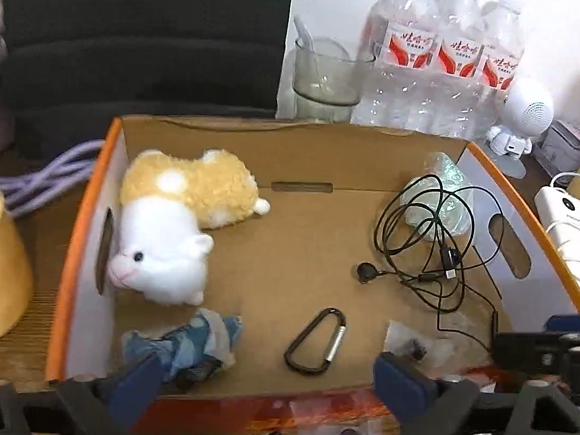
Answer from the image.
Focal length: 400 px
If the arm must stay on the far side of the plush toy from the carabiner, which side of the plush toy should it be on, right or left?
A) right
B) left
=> B
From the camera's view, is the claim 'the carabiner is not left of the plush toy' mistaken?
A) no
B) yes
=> A
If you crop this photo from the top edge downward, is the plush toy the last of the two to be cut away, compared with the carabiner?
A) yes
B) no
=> B
